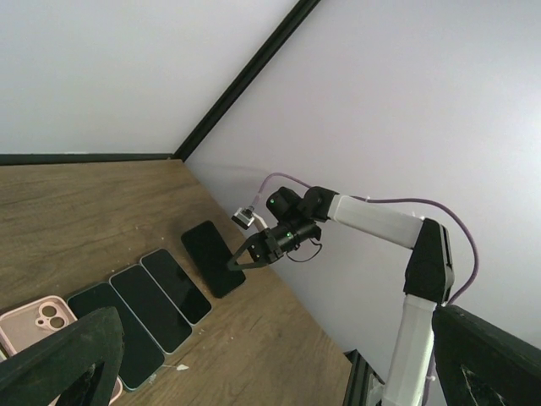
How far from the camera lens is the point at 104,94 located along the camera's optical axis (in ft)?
1.942

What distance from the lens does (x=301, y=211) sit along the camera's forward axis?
0.679 meters

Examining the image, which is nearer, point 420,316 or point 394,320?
point 420,316

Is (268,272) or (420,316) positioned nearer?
(420,316)

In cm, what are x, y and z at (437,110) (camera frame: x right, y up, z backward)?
(36.5, 21.3, -73.4)

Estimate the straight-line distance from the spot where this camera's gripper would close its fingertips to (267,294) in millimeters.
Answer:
697

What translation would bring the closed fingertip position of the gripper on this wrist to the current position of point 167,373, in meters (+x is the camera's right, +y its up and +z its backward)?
(-0.151, -0.202, -0.369)

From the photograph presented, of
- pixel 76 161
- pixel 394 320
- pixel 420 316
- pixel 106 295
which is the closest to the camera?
pixel 106 295

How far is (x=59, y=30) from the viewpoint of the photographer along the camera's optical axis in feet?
1.454

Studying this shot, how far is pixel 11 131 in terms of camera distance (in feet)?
1.691

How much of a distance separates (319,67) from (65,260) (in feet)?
2.235

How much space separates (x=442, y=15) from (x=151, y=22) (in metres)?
0.598

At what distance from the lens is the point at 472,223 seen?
74.1cm

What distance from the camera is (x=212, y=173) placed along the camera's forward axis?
95.7cm

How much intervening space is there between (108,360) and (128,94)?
0.647 metres

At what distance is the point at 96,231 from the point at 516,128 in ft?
2.749

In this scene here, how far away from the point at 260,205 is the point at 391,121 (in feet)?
1.305

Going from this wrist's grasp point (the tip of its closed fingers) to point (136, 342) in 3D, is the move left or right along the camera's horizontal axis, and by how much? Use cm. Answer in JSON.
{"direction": "left", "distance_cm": 19.0}

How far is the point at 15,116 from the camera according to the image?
0.500 meters

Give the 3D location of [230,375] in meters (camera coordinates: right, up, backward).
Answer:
(-0.071, -0.278, -0.538)

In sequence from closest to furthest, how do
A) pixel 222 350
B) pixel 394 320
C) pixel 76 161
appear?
pixel 222 350 < pixel 76 161 < pixel 394 320

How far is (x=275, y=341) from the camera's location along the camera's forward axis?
67.8 centimetres

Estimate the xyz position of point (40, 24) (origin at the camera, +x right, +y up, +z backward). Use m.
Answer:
(-0.299, 0.233, -0.420)

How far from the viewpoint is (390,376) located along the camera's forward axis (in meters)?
0.542

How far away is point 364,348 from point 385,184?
0.439 metres

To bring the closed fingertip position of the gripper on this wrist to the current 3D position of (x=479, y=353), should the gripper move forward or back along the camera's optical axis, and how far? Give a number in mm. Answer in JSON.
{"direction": "back", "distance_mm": 23}

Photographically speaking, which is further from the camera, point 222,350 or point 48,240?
point 222,350
